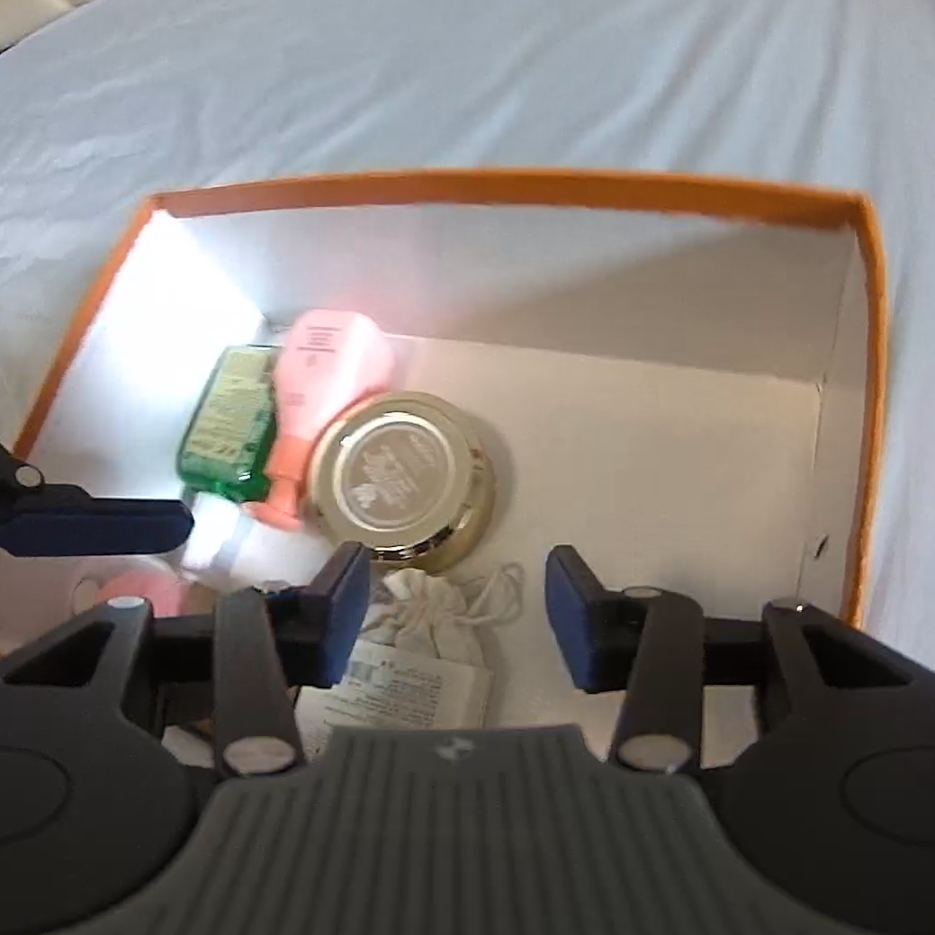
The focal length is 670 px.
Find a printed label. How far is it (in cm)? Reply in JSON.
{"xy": [227, 423], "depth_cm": 32.4}
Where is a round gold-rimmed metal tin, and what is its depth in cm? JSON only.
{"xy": [402, 479], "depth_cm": 28.0}
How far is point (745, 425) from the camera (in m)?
0.275
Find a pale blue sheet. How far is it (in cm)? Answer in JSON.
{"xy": [471, 28], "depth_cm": 50.0}
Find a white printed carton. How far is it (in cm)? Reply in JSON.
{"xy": [400, 693], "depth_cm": 23.3}
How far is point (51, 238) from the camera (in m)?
0.555
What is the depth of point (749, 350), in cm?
26.7
